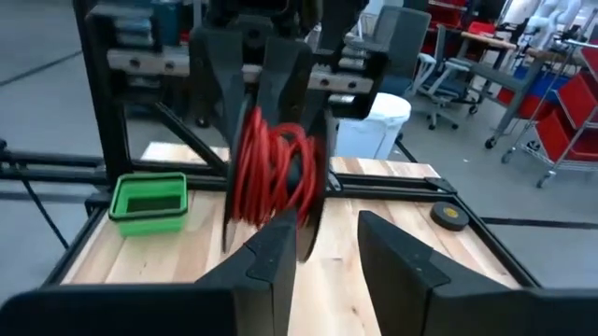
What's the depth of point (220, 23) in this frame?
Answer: About 0.6ft.
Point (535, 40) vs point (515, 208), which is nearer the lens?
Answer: Point (515, 208).
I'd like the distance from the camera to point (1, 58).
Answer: Around 10.1ft.
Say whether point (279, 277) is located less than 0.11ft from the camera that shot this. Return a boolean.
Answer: False
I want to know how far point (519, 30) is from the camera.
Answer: I'd estimate 10.0ft.
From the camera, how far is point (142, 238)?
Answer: I'd say 1.6ft.
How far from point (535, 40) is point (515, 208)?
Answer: Approximately 5.6ft.
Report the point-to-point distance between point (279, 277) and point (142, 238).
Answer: 1.6ft
